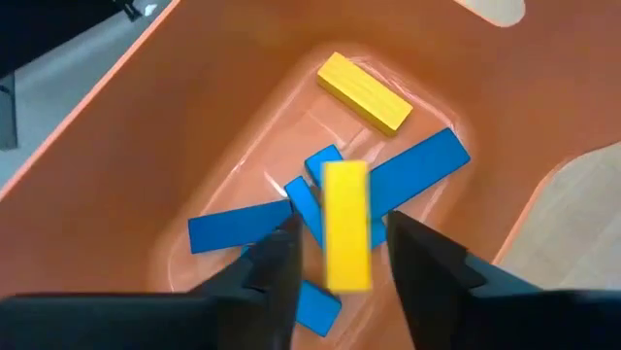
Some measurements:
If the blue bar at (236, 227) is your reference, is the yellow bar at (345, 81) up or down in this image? up
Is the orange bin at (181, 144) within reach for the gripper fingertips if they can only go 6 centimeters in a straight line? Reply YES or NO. NO
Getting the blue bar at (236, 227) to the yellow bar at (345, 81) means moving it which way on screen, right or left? right
